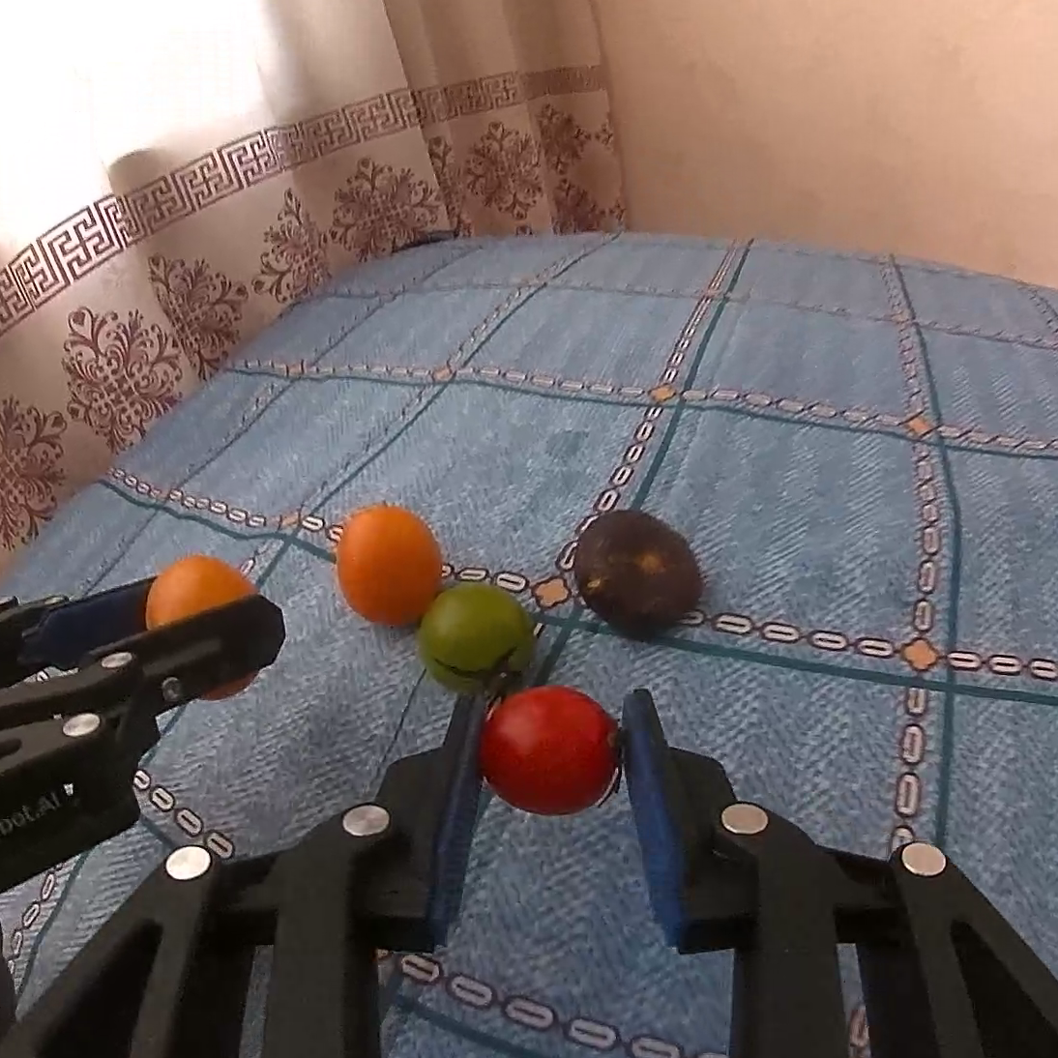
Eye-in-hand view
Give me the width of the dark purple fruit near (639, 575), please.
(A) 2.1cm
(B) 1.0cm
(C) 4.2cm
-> (C) 4.2cm
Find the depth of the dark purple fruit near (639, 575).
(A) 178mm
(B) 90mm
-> (A) 178mm
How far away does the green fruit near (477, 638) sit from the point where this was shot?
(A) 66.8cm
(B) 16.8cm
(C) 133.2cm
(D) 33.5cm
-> (B) 16.8cm
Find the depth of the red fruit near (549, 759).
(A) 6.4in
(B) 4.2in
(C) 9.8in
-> (B) 4.2in
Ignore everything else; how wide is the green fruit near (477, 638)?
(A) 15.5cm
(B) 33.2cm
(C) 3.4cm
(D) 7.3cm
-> (C) 3.4cm
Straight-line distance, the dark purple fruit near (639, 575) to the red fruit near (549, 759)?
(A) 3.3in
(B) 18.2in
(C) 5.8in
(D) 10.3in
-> (A) 3.3in
